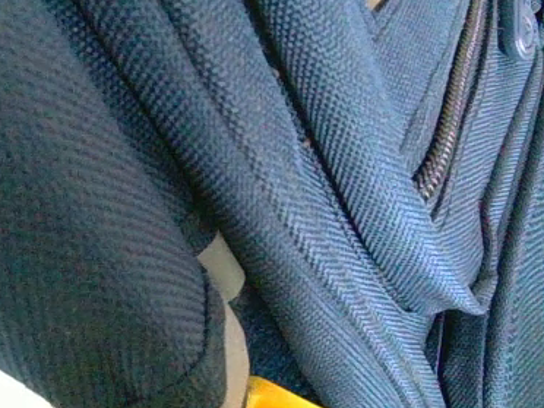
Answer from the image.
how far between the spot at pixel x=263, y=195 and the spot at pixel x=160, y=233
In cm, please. Roughly 2.7cm.
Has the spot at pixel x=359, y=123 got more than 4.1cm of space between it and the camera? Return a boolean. True
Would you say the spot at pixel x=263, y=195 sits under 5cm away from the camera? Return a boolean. False
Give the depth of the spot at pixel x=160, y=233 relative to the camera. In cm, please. 6.6cm, roughly.
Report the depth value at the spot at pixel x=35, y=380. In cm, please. The camera is 5.8cm from the spot at pixel x=35, y=380.
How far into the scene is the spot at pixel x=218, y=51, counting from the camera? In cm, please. It's about 8.0cm away.
